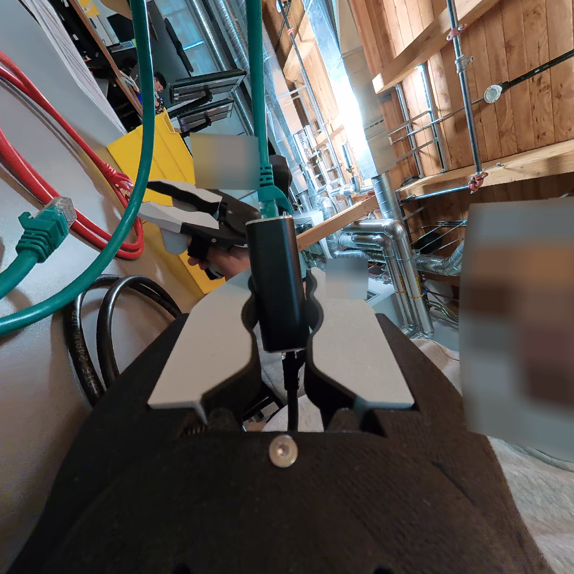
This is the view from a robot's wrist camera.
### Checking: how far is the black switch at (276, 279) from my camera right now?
10.4 cm, roughly.

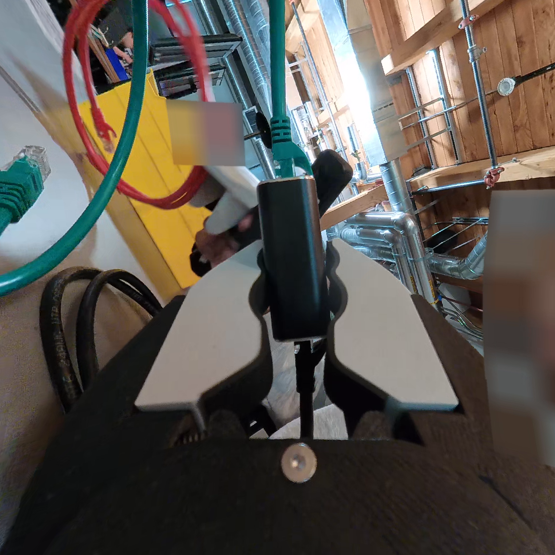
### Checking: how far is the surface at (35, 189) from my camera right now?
12.5 cm, roughly.

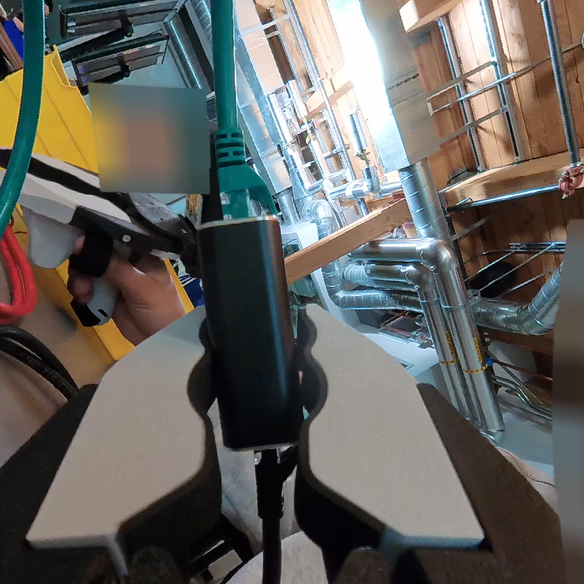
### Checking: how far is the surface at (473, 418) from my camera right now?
328.9 cm, roughly.

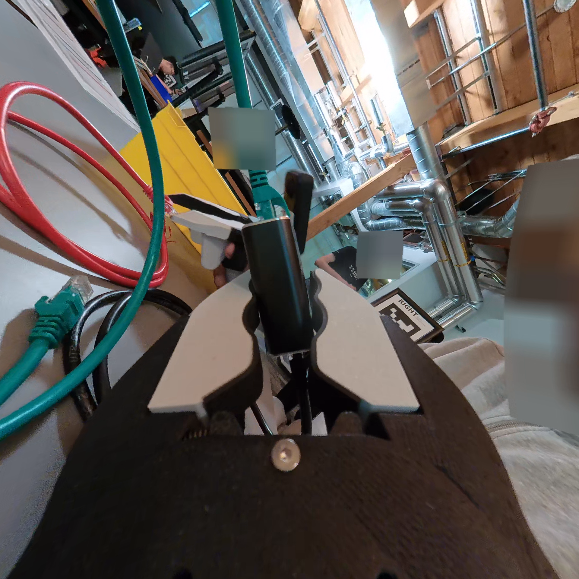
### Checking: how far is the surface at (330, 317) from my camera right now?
9.2 cm, roughly.

